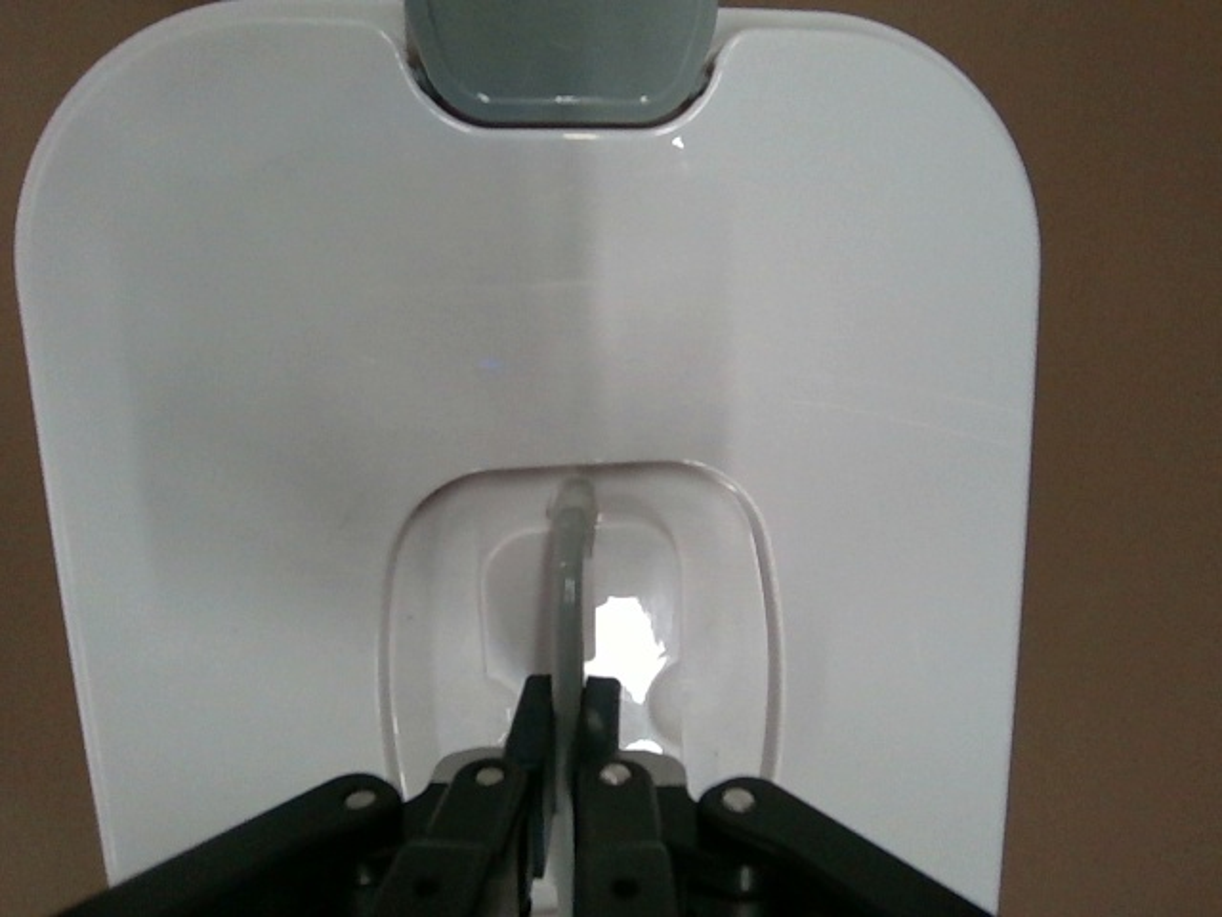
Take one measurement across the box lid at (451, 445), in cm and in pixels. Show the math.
Real size ≈ 23.4 cm
Edge pixels: (38, 432), (1029, 464)
Size in the image = √((1029 - 38)² + (464 - 432)²) = 992 px
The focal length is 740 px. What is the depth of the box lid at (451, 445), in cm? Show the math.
Distance from the camera = focal length · real size / size in the image = 740 · 23.4 / 992 = 17.5 cm
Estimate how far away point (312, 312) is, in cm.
16.3
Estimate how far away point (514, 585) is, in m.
0.178
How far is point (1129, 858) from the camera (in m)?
0.377
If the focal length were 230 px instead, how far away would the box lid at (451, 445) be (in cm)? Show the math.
Distance from the camera = focal length · real size / size in the image = 230 · 23.4 / 992 = 5.4 cm
